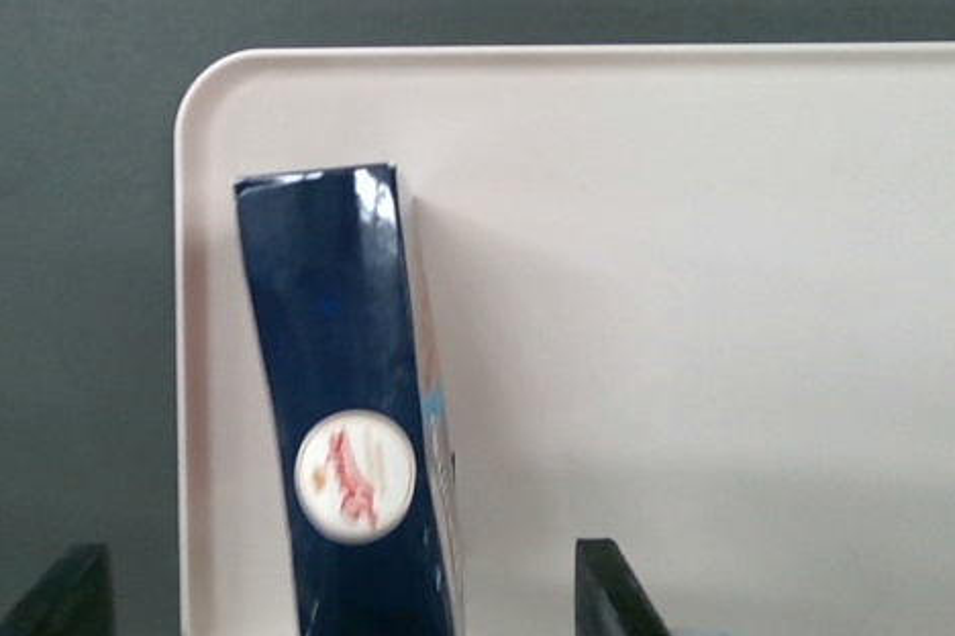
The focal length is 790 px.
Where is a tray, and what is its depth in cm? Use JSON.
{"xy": [737, 276], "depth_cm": 33.7}
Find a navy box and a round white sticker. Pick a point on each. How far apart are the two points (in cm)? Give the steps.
Navy box: at (333, 261), depth ≈ 19.5 cm
Round white sticker: at (356, 465), depth ≈ 19.1 cm
Offset in the image plane ≈ 5.0 cm
Depth offset = 19.5 - 19.1 = 0.4 cm
Distance = √(offset in the image plane² + depth offset²) = √(5.0² + 0.4²) = 5.0 cm
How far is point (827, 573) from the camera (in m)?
0.33
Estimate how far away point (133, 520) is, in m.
0.35
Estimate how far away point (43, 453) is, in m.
0.35
